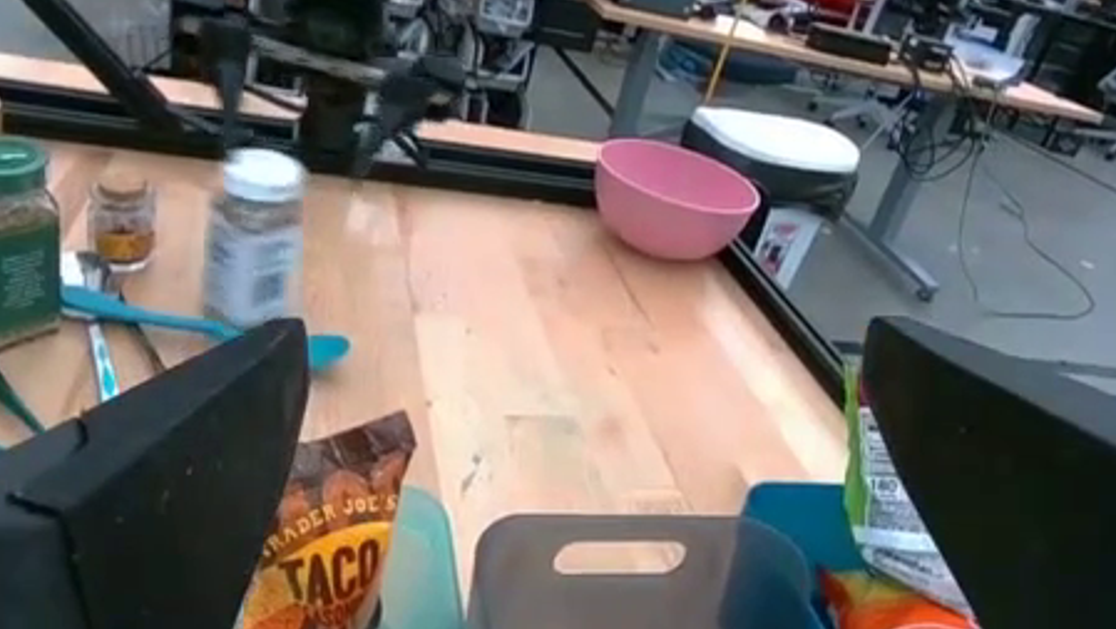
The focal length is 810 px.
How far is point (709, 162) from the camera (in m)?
0.769
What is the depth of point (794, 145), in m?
2.049
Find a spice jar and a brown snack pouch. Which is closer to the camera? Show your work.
Spice jar: at (257, 215), depth ≈ 46.9 cm
Brown snack pouch: at (311, 600), depth ≈ 27.0 cm
Compare the depths: 27.0 < 46.9
Answer: brown snack pouch
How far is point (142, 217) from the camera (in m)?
0.522
